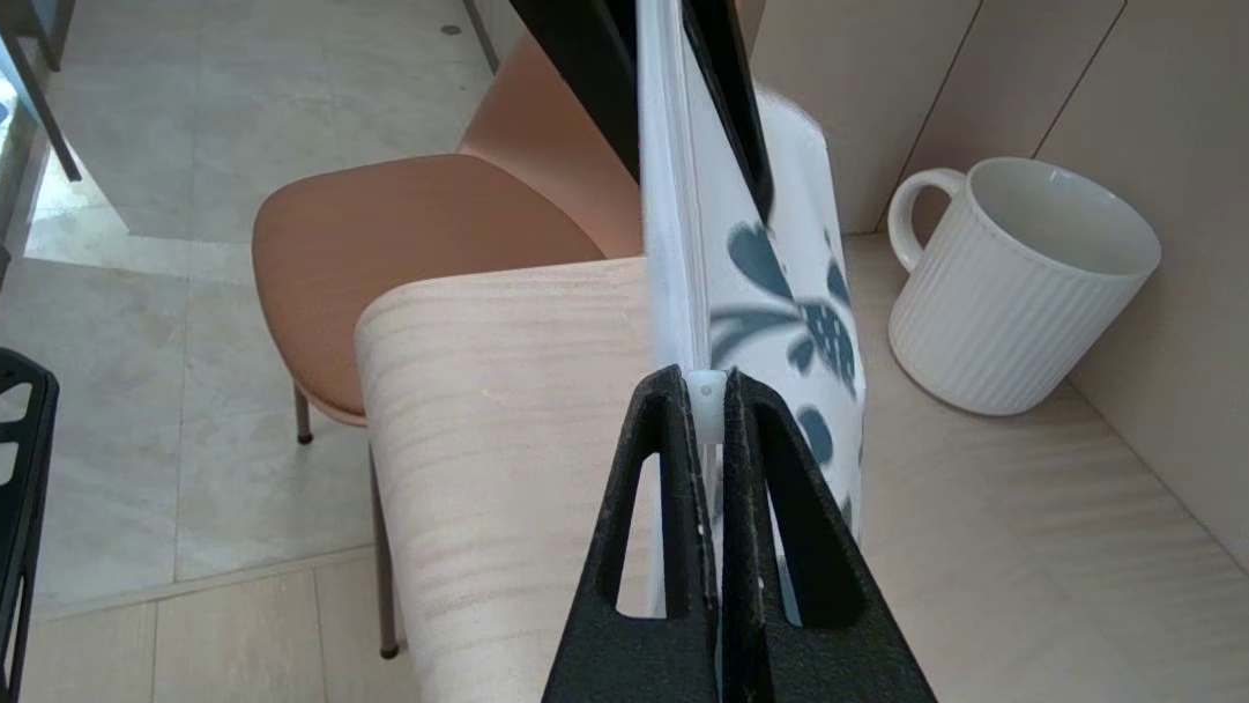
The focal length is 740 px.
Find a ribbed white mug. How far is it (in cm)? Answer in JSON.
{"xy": [1006, 289], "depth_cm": 31.9}
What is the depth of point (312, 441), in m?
1.216
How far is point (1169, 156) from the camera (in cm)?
33.6
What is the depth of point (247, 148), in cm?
173.9
